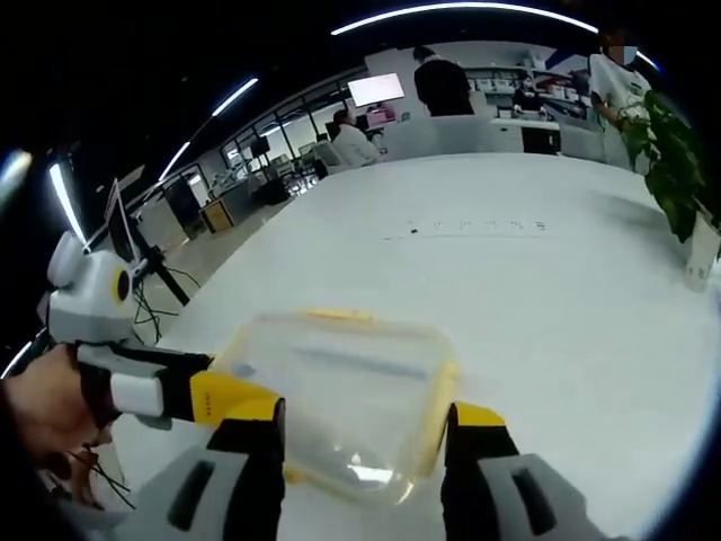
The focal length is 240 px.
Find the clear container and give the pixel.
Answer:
(339, 389)

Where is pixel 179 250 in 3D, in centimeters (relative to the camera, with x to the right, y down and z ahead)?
(-451.2, -98.4, 456.3)

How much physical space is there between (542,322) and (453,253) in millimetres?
154

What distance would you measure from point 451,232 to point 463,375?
0.232m

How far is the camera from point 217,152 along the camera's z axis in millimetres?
4623

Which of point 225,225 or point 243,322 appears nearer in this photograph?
point 243,322

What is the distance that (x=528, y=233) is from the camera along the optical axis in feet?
0.910

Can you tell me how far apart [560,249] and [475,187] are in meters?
0.272

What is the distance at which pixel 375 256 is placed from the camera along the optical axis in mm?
346

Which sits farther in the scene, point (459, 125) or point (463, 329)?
point (459, 125)

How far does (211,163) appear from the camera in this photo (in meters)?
4.597

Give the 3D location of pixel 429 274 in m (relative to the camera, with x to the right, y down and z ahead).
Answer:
(0.083, -0.019, 0.281)

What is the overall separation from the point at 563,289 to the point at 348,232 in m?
0.368

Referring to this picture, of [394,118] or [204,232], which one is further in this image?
[204,232]

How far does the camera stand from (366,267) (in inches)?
13.06

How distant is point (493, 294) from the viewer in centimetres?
22.4

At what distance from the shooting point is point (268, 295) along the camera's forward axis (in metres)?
0.361

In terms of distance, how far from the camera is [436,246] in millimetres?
320
